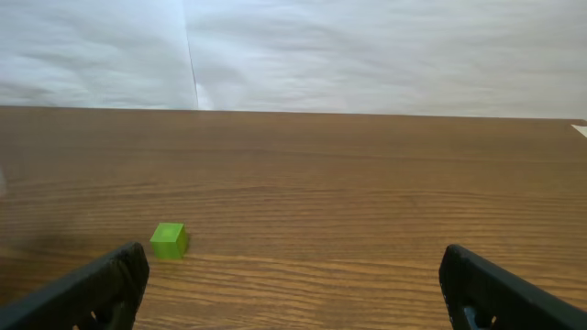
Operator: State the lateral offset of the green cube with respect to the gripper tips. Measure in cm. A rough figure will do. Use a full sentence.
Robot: Taken left-right from the claw, the green cube is located 12 centimeters to the left.
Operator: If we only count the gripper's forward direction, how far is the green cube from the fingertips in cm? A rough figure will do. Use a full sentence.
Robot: The axial distance from the jaws to the green cube is 16 centimeters.
